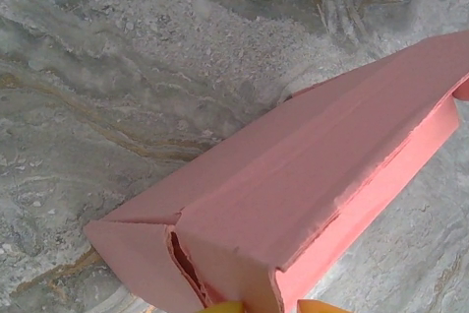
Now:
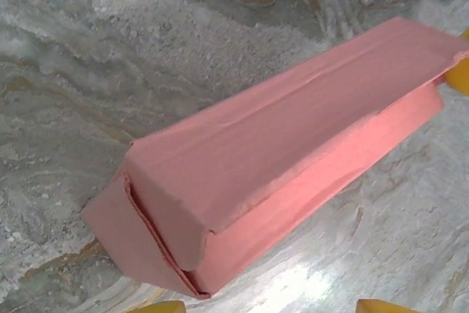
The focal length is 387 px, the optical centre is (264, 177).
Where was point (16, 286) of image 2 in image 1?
[7, 302]
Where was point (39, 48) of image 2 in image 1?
[28, 41]
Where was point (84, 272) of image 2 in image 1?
[80, 284]
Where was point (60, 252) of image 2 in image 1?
[54, 264]
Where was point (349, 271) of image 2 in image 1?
[346, 272]
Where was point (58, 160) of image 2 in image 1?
[50, 165]
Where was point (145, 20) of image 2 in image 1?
[142, 11]
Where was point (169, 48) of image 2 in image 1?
[168, 42]
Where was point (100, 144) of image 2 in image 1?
[96, 146]
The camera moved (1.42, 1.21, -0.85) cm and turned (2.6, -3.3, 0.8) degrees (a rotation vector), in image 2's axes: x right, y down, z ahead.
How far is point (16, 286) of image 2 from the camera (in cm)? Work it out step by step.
In image 1: (7, 302)
Lens distortion: small
With the camera's turn undone = (7, 302) rotated by (-2.6, 3.3, -0.8) degrees = (36, 320)
Disparity in y = 320 - 286 = 34 px
Pixels from centre = 320 - 177 = 143 px
Depth = (focal length * move down - pixels from centre * move ahead) / disparity = (387 * 1.21 - 143 * (-0.85)) / 34 = (468.27 - (-121.55)) / 34 = 589.82 / 34 = 17.3 cm
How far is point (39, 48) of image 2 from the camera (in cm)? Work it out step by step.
In image 1: (28, 41)
Lens distortion: small
With the camera's turn undone = (28, 41) rotated by (-2.6, 3.3, -0.8) degrees = (59, 67)
Disparity in x = 59 - 39 = 20 px
Pixels from centre = 59 - 264 = -205 px
Depth = (focal length * move right - pixels from centre * move ahead) / disparity = (387 * 1.42 - (-205) * (-0.85)) / 20 = (549.54 - 174.25) / 20 = 375.29 / 20 = 18.8 cm
